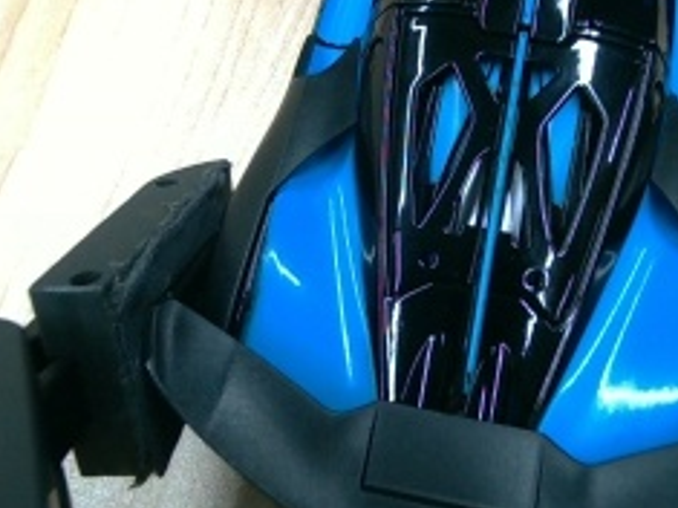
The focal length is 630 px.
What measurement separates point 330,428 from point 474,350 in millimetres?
18

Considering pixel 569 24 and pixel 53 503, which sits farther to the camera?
pixel 569 24

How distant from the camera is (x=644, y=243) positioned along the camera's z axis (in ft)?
0.232

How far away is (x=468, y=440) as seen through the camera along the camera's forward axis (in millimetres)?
61

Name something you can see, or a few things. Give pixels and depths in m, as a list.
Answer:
- toy car (506, 203): 0.072 m

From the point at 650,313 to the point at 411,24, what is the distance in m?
0.047

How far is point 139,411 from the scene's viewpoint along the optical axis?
0.240ft

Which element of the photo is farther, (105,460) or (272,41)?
(272,41)

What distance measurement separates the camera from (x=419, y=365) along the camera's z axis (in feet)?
0.228

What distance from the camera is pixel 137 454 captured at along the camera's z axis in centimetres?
7.5

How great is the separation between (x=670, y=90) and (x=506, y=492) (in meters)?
0.056

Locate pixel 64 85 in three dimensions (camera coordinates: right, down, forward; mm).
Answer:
(-52, -33, 127)

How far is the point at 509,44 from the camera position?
0.251 ft

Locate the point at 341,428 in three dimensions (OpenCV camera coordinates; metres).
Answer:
(0.001, 0.017, 0.064)

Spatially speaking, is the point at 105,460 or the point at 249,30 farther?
the point at 249,30

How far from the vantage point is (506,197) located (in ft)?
0.238

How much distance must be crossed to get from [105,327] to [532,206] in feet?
0.158

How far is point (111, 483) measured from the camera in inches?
3.87
